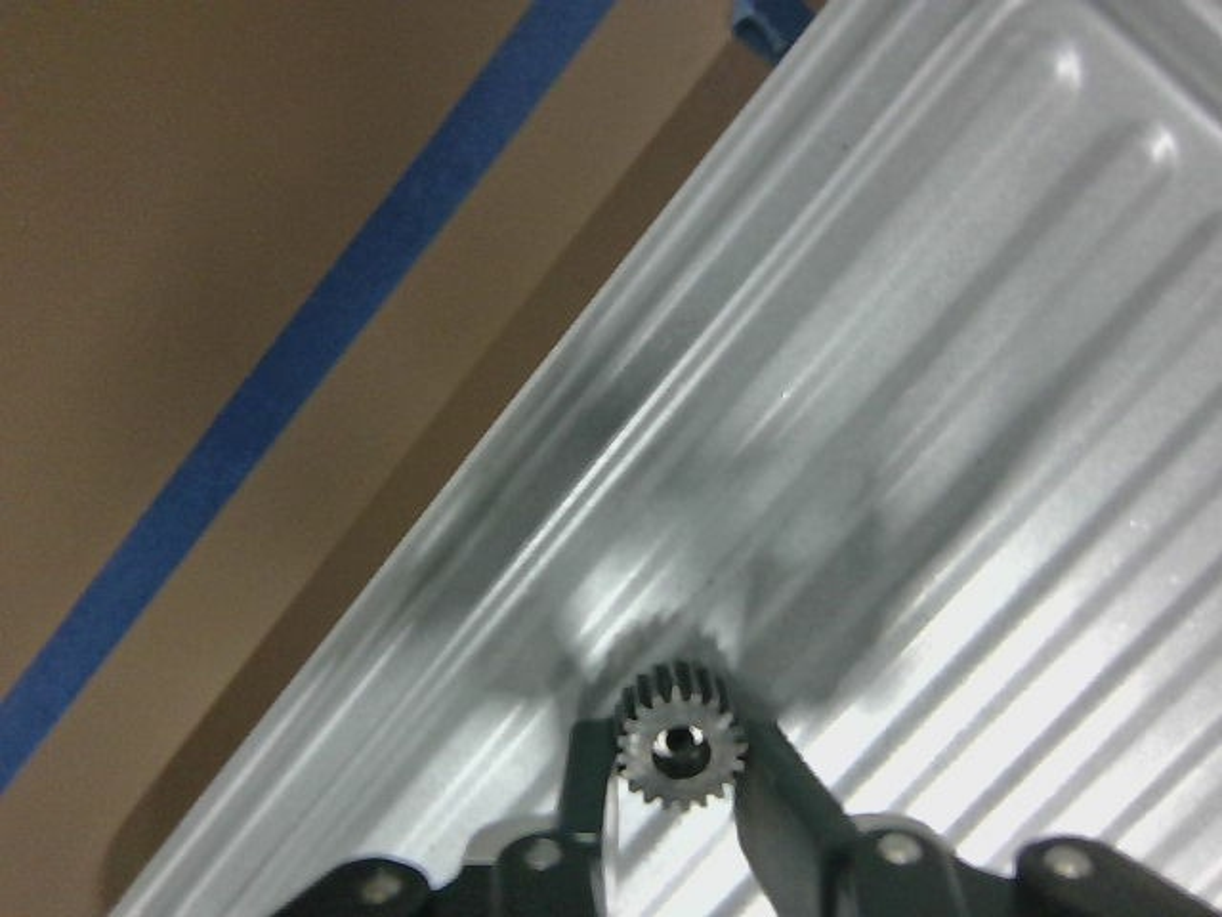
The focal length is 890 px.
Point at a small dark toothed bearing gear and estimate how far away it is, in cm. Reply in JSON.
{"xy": [680, 736], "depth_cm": 14.6}
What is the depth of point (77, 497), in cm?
15.1
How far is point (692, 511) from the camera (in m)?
0.145
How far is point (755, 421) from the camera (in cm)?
14.2
